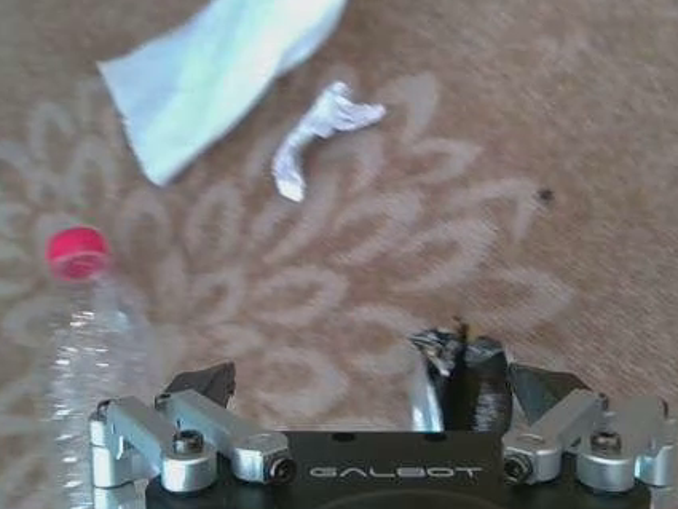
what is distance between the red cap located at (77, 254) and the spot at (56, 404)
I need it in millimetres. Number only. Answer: 85
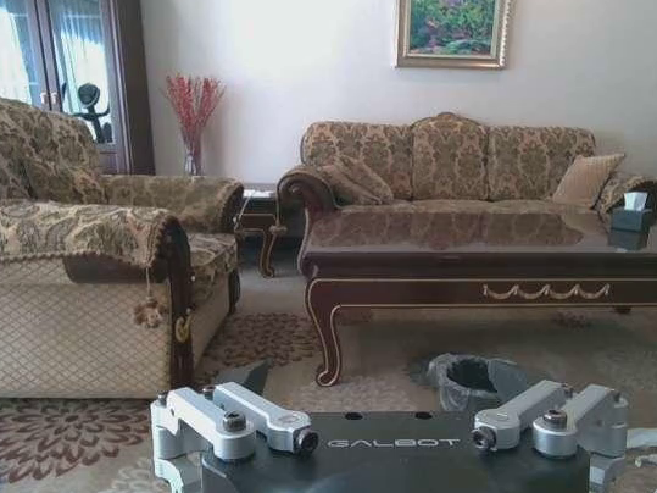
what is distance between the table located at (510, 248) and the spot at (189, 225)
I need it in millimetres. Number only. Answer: 1326
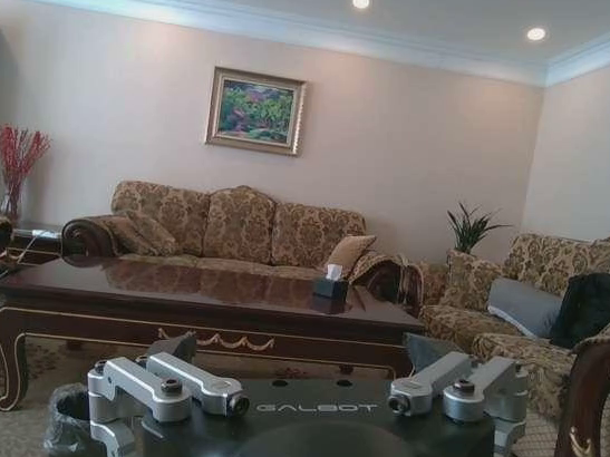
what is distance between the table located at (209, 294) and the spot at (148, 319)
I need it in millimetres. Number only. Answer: 272
